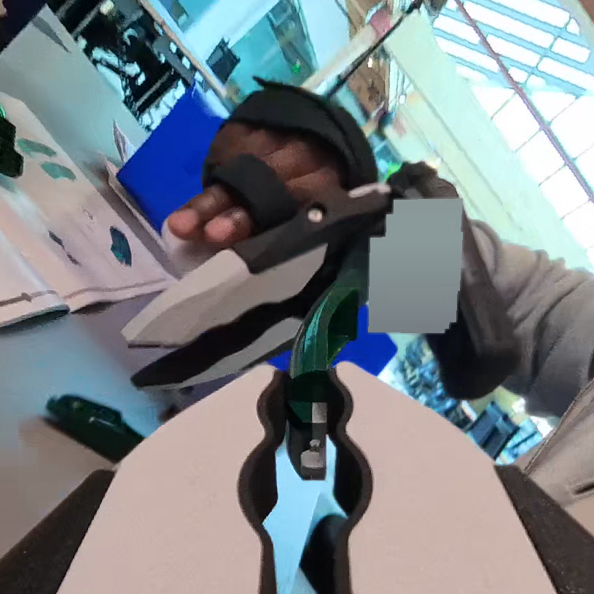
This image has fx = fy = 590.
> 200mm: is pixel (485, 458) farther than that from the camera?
no
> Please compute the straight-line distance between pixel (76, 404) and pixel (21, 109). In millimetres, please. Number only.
326
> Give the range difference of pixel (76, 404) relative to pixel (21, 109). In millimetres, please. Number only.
-249
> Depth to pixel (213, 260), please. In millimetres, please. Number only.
240
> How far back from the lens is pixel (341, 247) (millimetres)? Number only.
271
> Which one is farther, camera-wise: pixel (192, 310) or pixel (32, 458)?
pixel (192, 310)
